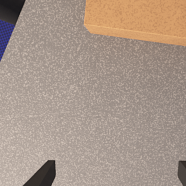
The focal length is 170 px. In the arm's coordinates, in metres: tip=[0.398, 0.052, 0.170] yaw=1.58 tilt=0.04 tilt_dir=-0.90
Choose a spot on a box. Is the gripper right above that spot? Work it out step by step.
Box: at (167, 21)
Where the gripper would land: (115, 106)
Offset right in the picture ≈ 0.064 m
Offset up in the picture ≈ 0.130 m
Picture right, in the arm's axes = (cos(yaw), sin(yaw)) = (cos(1.58), sin(1.58)) = (-0.009, 1.000)
Picture up, in the arm's axes = (-sin(yaw), cos(yaw)) = (-1.000, -0.009)
Move = offset right · picture right + offset up · picture up = 0.064 · (-0.009, 1.000) + 0.130 · (-1.000, -0.009) = (-0.131, 0.063) m
New position = tip + move = (0.398, 0.052) + (-0.131, 0.063) = (0.267, 0.115) m
Distance to move = √((-0.131)² + 0.063²) = 0.145 m
Lined up (within 0.02 m)? 0.145 ≥ 0.02, so no
